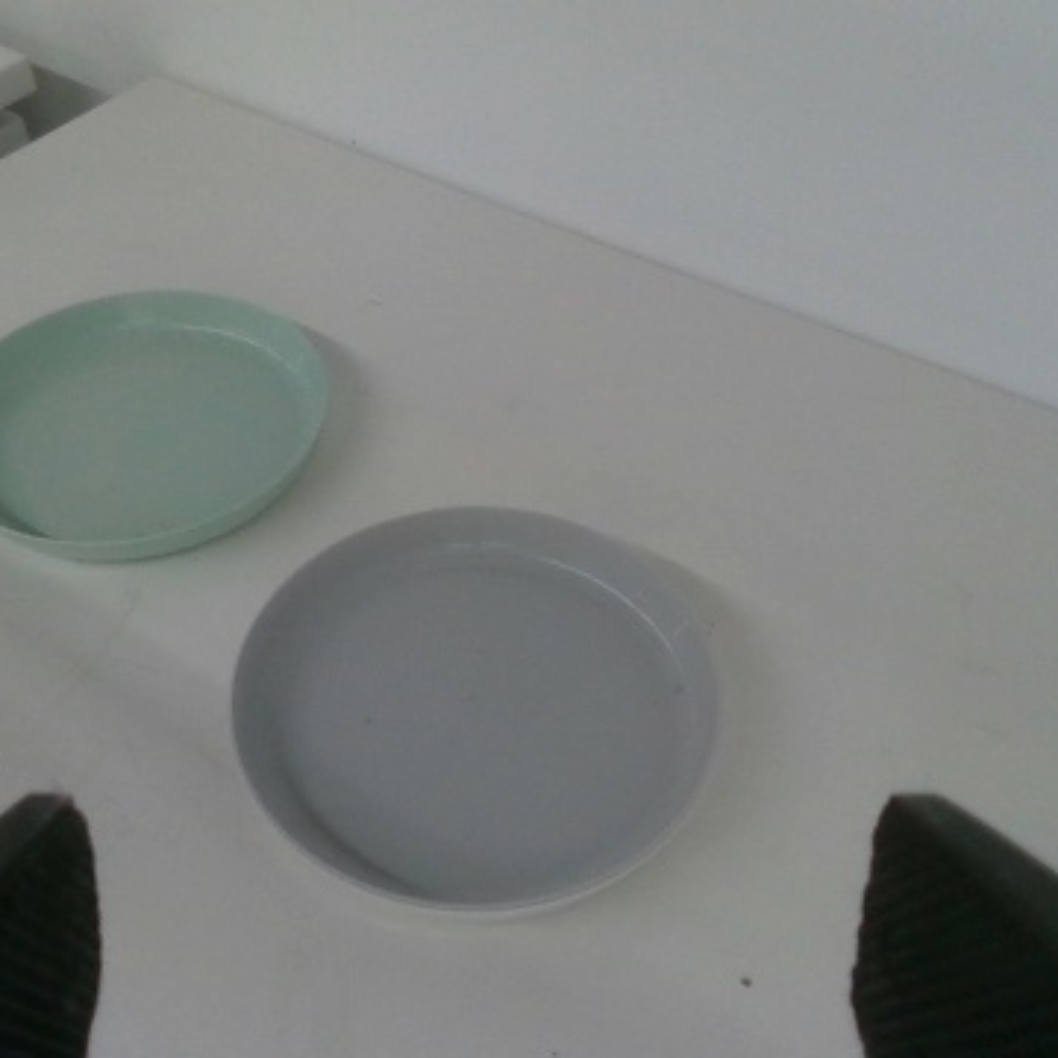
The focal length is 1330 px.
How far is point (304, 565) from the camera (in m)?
0.551
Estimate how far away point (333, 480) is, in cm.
61.3
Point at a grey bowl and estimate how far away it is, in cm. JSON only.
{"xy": [474, 700], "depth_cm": 52.0}
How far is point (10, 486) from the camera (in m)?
0.627
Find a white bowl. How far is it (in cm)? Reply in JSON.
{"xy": [474, 900], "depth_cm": 46.3}
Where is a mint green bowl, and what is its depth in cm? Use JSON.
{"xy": [133, 421], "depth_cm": 64.8}
